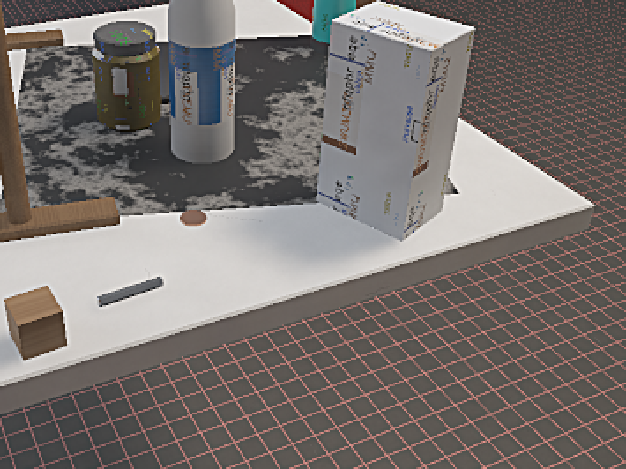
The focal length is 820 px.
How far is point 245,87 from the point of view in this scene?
0.91m

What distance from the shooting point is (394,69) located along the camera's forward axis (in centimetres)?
61.1

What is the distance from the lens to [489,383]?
156.1 centimetres

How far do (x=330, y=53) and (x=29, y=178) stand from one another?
11.63 inches

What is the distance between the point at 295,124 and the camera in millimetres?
838

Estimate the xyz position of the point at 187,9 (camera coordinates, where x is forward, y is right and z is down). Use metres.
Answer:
(0.681, -0.105, -0.190)

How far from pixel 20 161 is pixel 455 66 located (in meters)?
0.34

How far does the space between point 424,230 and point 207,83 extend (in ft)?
0.74

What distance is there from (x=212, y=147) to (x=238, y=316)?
0.706 ft

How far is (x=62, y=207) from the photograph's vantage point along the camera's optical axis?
0.67 m

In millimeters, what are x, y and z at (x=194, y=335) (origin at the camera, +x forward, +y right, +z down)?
(584, -84, 72)

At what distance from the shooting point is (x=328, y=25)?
38.29 inches

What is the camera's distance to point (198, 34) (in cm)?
68.9

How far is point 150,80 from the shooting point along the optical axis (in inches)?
30.69

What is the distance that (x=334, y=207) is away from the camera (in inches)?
27.93

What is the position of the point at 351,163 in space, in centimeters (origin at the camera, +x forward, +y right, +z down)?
(67.6, 3.1, -5.9)
